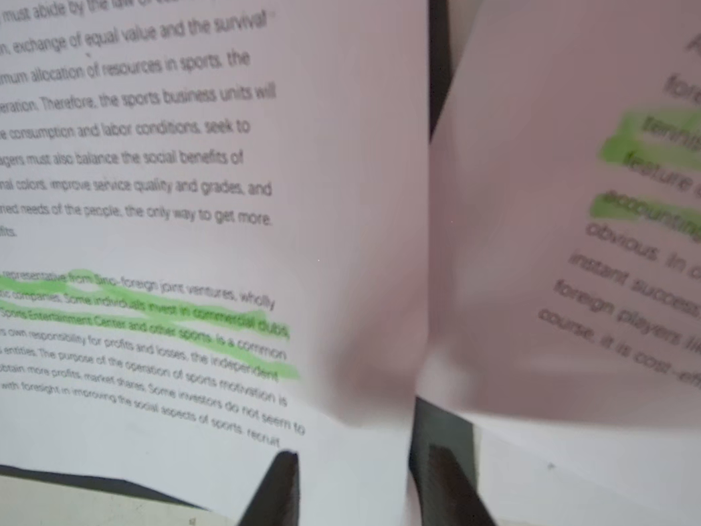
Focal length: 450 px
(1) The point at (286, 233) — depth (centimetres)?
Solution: 10.7cm
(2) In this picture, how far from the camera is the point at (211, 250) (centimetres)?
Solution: 11.6cm
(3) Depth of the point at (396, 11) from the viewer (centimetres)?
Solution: 8.1cm
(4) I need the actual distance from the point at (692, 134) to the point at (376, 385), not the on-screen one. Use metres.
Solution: 0.085m
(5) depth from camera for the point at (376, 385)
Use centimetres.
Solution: 11.9cm
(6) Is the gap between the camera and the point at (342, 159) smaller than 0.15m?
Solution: Yep
